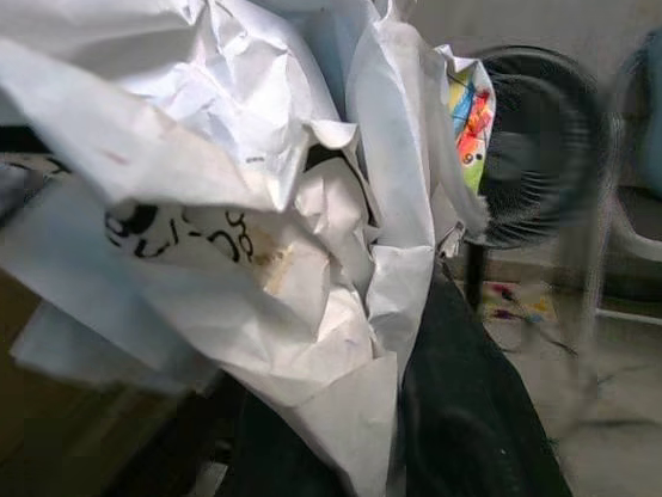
Question: If you stretched a string from point (378, 86) straight to point (74, 320), how long would it be? [cm] Reply in plain English.
Answer: About 5.3 centimetres, straight-line.

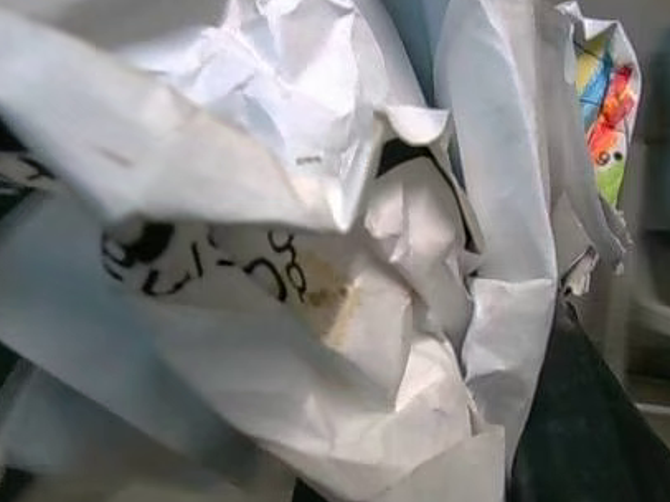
Question: If you stretched a string from point (540, 309) straight to point (535, 271), how long would it be? [cm] Reply in plain English.
Answer: About 0.4 centimetres, straight-line.

